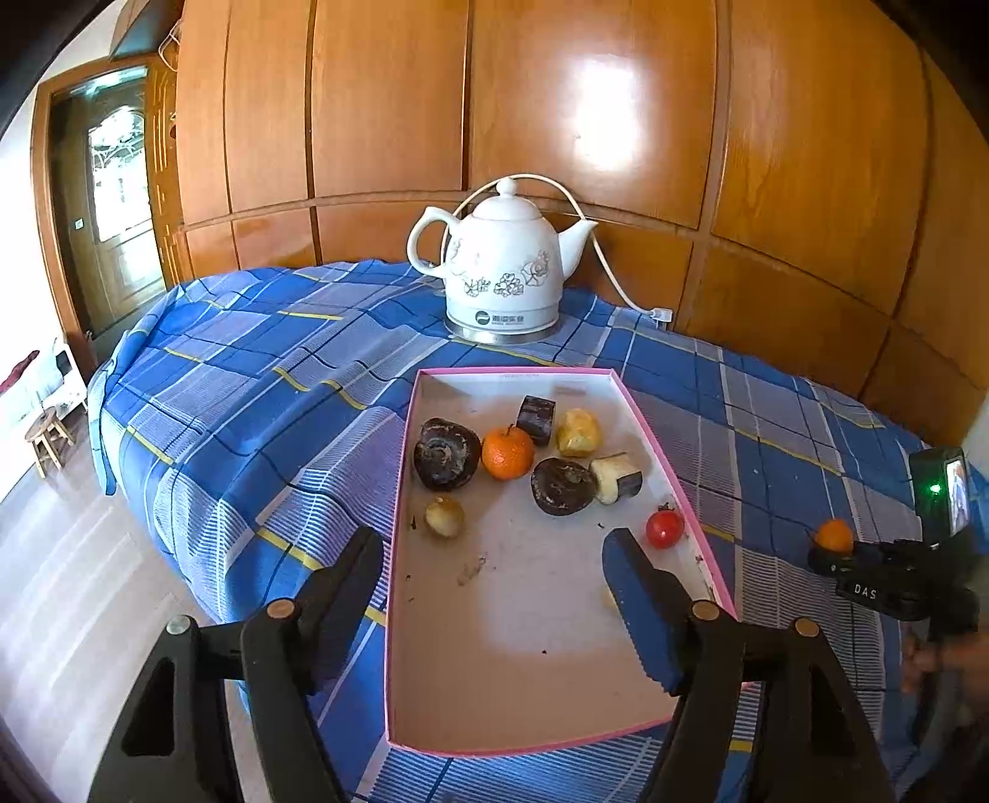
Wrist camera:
**Question:** With +z pointing forward from the camera, does the white flowered kettle have the lesser z coordinate compared with the small pale fruit at (444, 517)?
(A) yes (B) no
**Answer:** B

**Question:** In image pixel coordinates, with x growing rightward, does the red tomato at (665, 529) have a smaller x value than the small pale fruit at (444, 517)?
(A) no (B) yes
**Answer:** A

**Question:** To list the red tomato at (665, 529) ahead of the tangerine at (508, 451) when naming things across the image from one edge to the other, which edge, left or right, do you begin at?
(A) right (B) left
**Answer:** A

**Question:** With a dark bar growing down from the image's top, would the white flowered kettle stay uncovered longer than the red tomato at (665, 529)?
(A) no (B) yes
**Answer:** A

